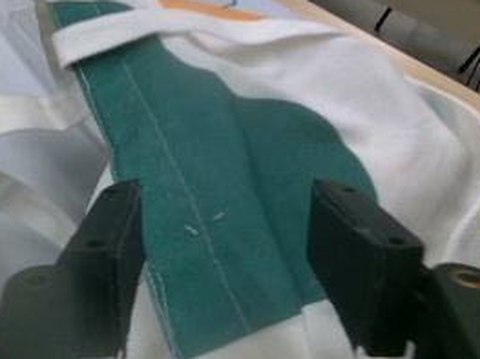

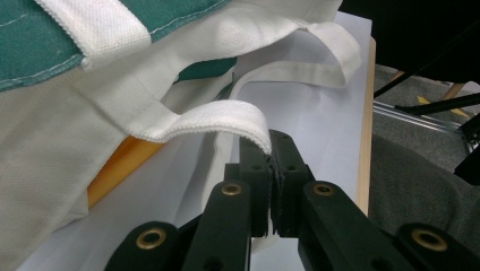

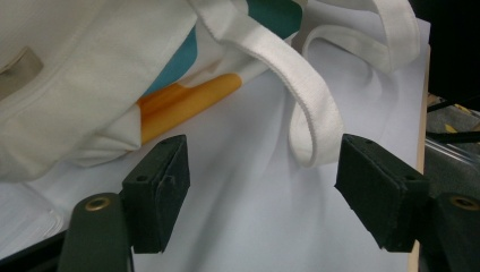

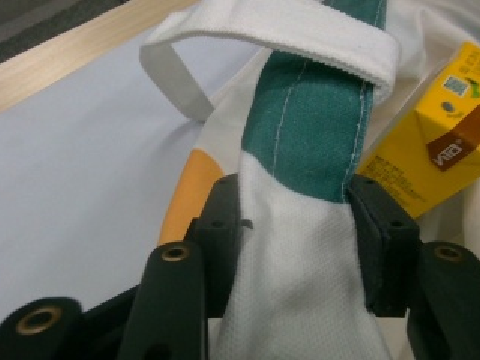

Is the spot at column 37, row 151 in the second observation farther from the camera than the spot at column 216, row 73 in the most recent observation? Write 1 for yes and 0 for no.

0

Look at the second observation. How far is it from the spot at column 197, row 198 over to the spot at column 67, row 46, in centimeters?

around 14.7 cm

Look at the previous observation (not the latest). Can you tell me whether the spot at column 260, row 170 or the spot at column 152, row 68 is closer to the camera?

the spot at column 152, row 68

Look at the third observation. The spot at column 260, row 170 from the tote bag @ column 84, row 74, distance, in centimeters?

around 12.2 cm

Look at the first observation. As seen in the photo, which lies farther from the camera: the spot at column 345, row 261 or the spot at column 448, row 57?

the spot at column 448, row 57

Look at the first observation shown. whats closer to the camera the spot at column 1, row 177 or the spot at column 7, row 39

the spot at column 1, row 177

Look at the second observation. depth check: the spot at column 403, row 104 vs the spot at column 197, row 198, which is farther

the spot at column 403, row 104

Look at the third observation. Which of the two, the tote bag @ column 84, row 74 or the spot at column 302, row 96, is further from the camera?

the tote bag @ column 84, row 74

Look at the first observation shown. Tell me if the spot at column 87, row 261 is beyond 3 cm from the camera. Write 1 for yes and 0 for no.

1

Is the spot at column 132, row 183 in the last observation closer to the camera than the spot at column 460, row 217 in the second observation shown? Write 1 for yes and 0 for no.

1

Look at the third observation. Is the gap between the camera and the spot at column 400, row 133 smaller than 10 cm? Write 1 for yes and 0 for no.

0

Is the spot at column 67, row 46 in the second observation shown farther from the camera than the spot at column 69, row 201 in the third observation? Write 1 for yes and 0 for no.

0

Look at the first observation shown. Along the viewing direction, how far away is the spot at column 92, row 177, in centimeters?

around 31.2 cm

